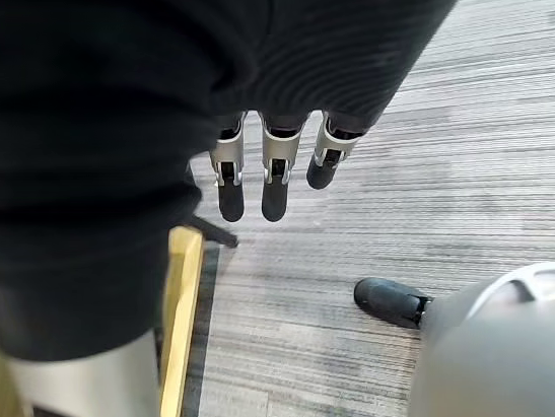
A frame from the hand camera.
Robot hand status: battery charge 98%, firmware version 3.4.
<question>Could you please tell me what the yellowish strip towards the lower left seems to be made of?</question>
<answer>It seems to be made of wood.</answer>
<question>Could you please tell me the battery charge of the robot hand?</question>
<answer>98%</answer>
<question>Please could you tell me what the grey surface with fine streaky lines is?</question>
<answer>The floor</answer>
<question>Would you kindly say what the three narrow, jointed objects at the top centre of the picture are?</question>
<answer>They appear to be the fingers of a robotic hand.</answer>
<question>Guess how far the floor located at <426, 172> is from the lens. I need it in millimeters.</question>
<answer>Approx. 550 mm</answer>
